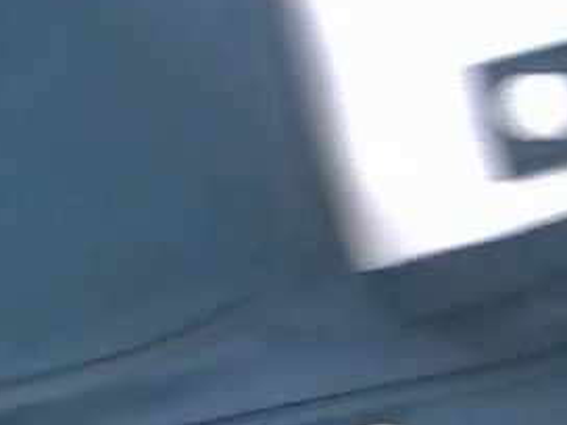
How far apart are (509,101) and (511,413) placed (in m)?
0.064

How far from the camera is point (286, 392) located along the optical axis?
17.2 centimetres

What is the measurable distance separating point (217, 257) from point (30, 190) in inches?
1.58

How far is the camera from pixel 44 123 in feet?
0.554

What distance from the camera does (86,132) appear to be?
168mm

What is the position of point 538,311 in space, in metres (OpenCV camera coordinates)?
(0.052, 0.020, 0.166)

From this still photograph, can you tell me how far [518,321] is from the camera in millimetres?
167

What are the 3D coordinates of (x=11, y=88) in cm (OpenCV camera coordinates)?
(-5.5, -2.5, 16.9)

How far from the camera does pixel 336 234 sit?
166 millimetres

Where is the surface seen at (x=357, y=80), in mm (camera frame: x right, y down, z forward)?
(15, -27, 168)

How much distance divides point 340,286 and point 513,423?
0.151ft

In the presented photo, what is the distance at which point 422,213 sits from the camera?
16.5 cm

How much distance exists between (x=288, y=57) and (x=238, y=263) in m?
0.043

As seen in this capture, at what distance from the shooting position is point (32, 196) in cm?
16.9

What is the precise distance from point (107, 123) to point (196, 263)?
34 mm

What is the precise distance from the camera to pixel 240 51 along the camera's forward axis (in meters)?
0.167

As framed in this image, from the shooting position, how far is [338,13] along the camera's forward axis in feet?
0.553
